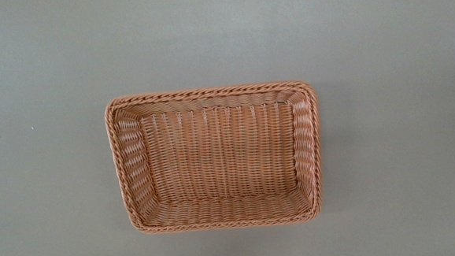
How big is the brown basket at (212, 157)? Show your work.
True size ≈ 33.8 cm
Opposite edges: (116, 166), (319, 149)
Apparent size = √((319 - 116)² + (166 - 149)²) = 204 px
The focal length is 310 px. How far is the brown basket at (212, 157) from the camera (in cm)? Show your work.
Depth = focal length × true size / apparent size = 310 × 33.8 / 204 = 51.4 cm
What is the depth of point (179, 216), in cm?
55.7
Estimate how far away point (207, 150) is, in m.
0.562
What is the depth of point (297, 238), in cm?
61.3
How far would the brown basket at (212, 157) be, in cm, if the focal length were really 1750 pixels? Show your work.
Depth = focal length × true size / apparent size = 1750 × 33.8 / 204 = 290.0 cm
